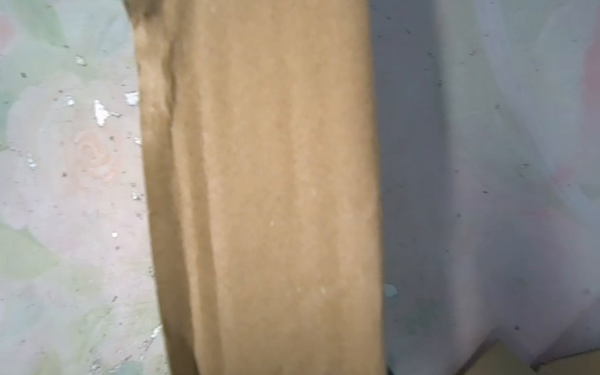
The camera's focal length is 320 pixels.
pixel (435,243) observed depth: 0.253 metres
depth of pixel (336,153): 0.067 metres
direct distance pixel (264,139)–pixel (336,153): 0.015 metres
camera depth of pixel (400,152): 0.244 metres
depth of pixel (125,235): 0.216 metres
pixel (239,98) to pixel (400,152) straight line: 0.199 metres
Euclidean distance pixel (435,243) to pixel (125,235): 0.225 metres
